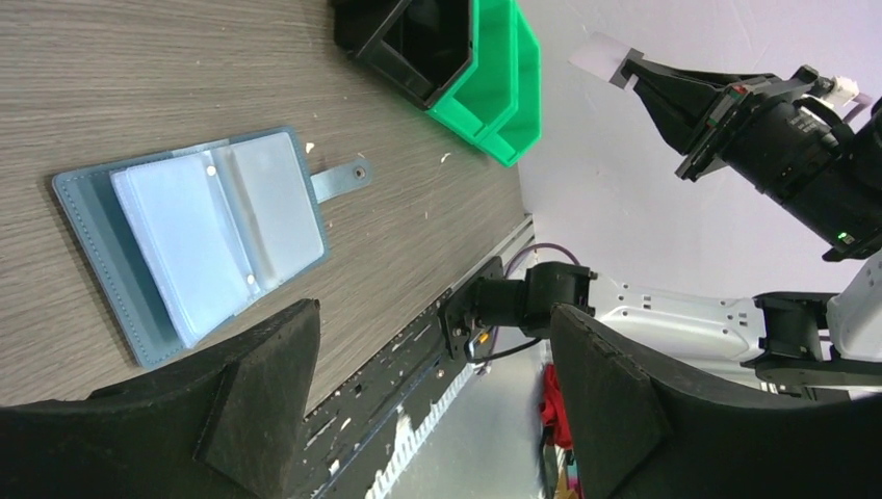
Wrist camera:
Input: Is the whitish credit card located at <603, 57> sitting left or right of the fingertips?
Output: right
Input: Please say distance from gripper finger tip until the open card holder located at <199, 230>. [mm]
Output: 169 mm
